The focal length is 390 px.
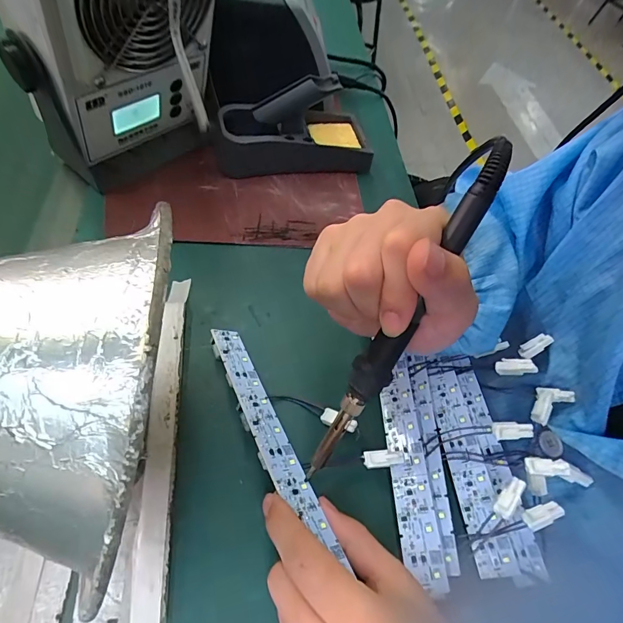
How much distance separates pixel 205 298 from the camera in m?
0.340

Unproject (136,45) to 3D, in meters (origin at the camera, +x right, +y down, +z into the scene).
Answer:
(-0.141, -0.214, 0.317)

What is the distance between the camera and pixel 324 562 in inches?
7.02

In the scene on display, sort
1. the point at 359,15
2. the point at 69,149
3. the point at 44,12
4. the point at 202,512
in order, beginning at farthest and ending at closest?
the point at 359,15 > the point at 69,149 > the point at 44,12 > the point at 202,512

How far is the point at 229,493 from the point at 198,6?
352 millimetres

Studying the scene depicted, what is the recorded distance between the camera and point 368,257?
0.186 meters

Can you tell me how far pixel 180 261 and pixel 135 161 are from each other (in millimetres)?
150

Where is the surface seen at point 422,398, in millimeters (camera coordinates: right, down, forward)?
(84, 66, 299)

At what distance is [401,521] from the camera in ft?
0.827

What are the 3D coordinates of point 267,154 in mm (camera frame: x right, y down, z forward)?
(-47, -165, 416)

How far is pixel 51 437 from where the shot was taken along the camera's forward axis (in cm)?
12.0

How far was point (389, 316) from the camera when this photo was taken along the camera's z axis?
19.1 cm

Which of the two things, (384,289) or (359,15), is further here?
(359,15)

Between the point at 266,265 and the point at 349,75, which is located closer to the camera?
the point at 266,265

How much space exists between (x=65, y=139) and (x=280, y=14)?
0.811 feet

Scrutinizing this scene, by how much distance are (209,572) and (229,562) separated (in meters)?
0.012

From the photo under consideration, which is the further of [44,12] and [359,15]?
[359,15]

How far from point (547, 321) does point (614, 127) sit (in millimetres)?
158

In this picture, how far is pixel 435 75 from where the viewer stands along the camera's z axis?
2100mm

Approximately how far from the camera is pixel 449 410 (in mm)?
300

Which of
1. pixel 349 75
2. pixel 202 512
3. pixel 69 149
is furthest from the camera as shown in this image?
pixel 349 75

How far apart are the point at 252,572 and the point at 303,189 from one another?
1.154ft

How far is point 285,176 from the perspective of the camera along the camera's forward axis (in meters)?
0.438
